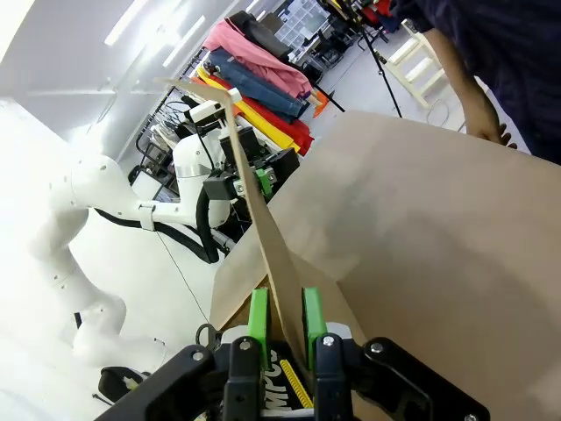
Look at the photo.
- the spot at column 58, row 31 vs the spot at column 286, row 391 farther: The spot at column 58, row 31.
- closest between the spot at column 490, row 200 and the spot at column 292, row 37: The spot at column 490, row 200.
- distance the spot at column 216, row 326 to the spot at column 490, row 200: 0.583 meters.
- more remote of the spot at column 120, row 351 and the spot at column 81, row 46: The spot at column 81, row 46.
- the spot at column 216, row 326 z-depth: 0.655 meters.
- distance between the spot at column 120, row 351 and the spot at column 286, row 391: 0.613 meters.
